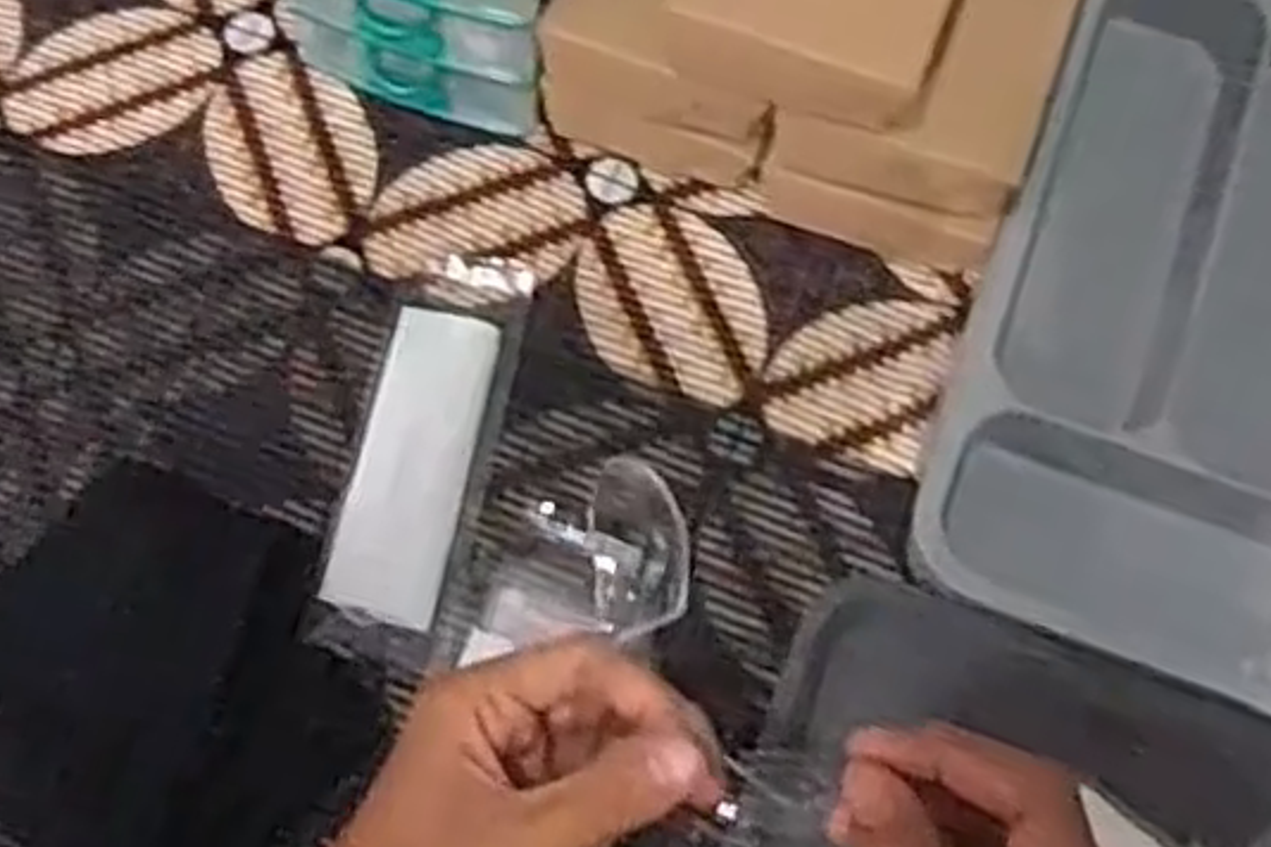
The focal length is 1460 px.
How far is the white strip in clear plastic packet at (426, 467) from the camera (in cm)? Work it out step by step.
Endpoints: (464, 257), (378, 663)
True size ≈ 19.3 cm
Size in the image = √((464 − 378)² + (663 − 257)²) = 415 px
Depth = focal length × true size ÷ size in the image = 1460 × 19.3 ÷ 415 = 67.9 cm
